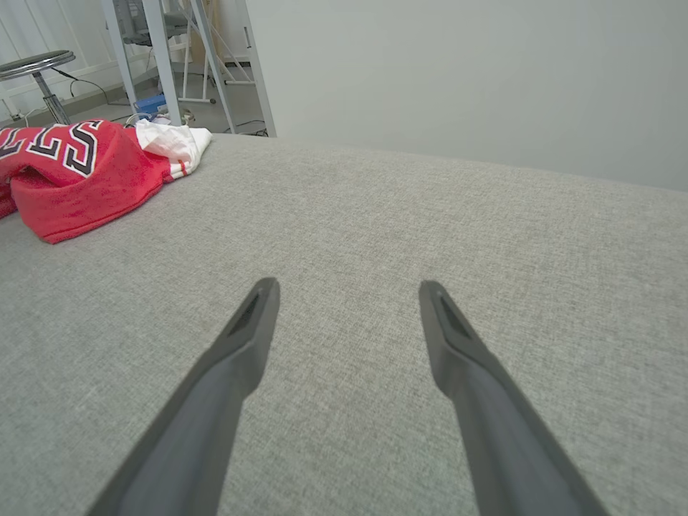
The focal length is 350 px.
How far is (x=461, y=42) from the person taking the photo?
0.464 m

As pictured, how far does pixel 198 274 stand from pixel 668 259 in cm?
25.5

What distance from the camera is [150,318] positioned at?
0.188 meters

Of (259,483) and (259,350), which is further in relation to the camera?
(259,483)

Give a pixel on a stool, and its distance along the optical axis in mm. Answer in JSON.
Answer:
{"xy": [31, 64], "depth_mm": 1213}

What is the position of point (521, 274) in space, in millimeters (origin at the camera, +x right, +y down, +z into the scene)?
(89, 8, 178)

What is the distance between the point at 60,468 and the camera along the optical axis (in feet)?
0.437

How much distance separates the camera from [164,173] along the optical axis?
0.322m

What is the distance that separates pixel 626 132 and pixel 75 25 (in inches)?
130.02

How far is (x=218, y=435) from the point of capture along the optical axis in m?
0.065

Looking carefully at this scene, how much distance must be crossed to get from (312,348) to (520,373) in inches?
3.36

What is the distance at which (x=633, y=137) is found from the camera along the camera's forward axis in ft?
1.382

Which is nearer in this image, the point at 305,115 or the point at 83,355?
the point at 83,355

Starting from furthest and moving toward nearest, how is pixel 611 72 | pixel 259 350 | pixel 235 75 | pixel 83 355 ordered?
pixel 235 75
pixel 611 72
pixel 83 355
pixel 259 350

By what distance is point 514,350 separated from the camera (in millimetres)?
145

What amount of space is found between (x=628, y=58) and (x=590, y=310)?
0.393m

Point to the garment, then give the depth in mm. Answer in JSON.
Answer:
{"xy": [49, 171], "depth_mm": 281}

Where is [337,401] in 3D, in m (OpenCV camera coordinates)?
(-0.003, 0.056, 0.137)

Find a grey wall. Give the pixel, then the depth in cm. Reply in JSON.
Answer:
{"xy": [523, 71], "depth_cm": 44.4}

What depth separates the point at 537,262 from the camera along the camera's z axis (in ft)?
0.604
